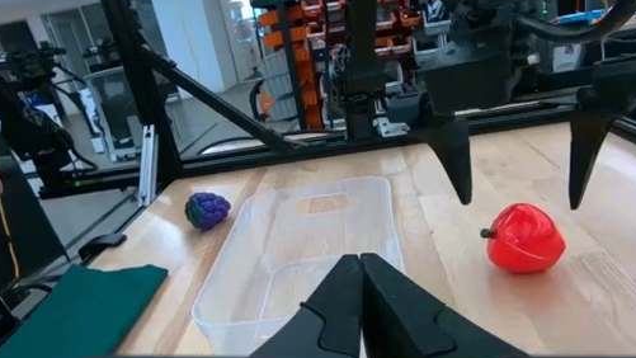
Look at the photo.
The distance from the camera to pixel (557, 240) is 0.341 m.
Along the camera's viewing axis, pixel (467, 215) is 0.463 m out.
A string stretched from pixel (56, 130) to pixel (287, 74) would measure 1.945 m.
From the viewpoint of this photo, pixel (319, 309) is 0.071 m away.
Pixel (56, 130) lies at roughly 0.756 m from the camera.
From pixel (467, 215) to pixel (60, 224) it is 3.138 m.
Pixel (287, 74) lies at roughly 2.595 m from the camera.
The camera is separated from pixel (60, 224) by 2.868 m.
